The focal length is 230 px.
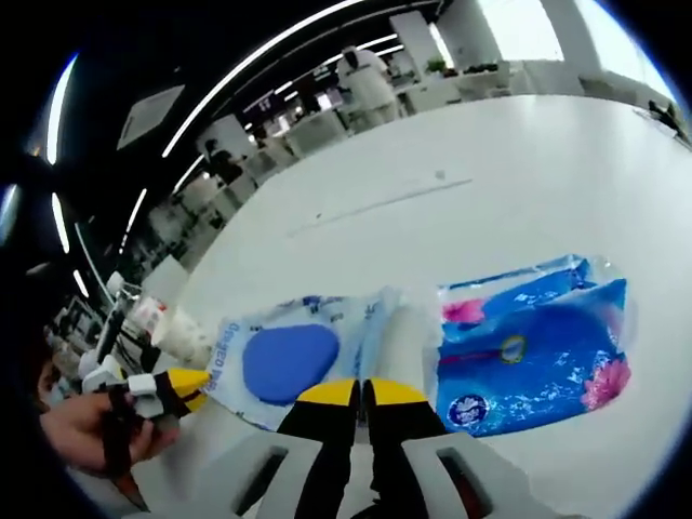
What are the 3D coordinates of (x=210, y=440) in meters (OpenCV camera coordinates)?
(-0.153, 0.179, 0.151)

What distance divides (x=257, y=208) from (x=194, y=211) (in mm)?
4389

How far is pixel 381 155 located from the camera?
0.460 m

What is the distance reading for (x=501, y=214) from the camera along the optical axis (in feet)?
0.622

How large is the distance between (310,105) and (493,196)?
10.317 ft

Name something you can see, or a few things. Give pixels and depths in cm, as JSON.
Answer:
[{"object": "white counter", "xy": [454, 205], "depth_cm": 23.1}, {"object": "blue tissue pack", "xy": [535, 351], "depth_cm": 9.5}]

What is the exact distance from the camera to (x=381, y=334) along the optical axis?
0.144 metres

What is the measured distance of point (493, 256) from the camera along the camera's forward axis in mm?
165

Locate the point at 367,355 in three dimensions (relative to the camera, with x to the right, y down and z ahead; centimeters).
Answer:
(0.6, 5.0, 12.8)

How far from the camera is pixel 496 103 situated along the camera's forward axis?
47.1 cm

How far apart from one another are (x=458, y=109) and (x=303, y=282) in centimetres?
69.3

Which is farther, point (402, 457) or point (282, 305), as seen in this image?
point (282, 305)

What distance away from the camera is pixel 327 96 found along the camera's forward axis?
7.646 feet

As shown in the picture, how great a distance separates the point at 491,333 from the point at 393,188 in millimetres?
264

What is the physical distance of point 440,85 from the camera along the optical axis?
1979 millimetres

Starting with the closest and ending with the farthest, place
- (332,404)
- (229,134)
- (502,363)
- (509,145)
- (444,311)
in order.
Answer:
(332,404) → (502,363) → (444,311) → (509,145) → (229,134)

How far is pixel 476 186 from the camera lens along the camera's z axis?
23.7 centimetres

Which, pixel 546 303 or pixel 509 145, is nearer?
pixel 546 303
